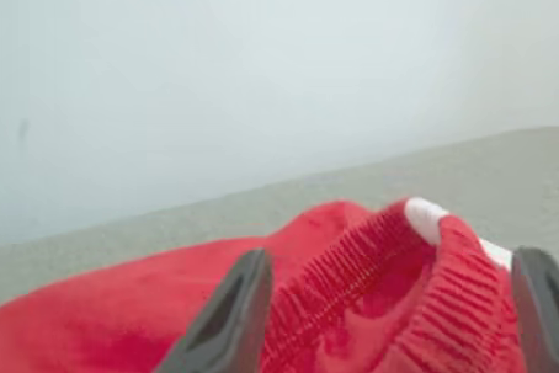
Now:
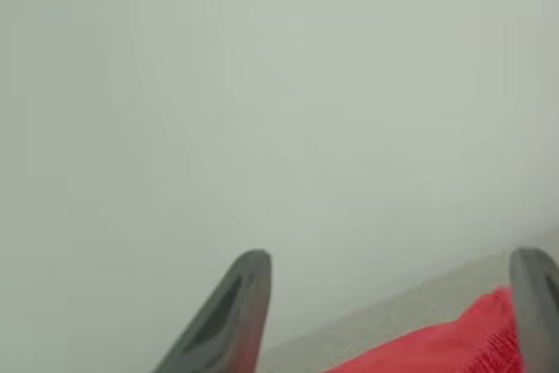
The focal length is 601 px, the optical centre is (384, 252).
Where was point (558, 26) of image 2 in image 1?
out of view
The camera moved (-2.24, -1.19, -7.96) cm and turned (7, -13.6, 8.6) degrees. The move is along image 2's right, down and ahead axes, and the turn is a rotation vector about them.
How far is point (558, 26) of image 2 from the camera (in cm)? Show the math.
In image 1: out of view, so can't triangulate
Depth by eye: about 65.5 cm
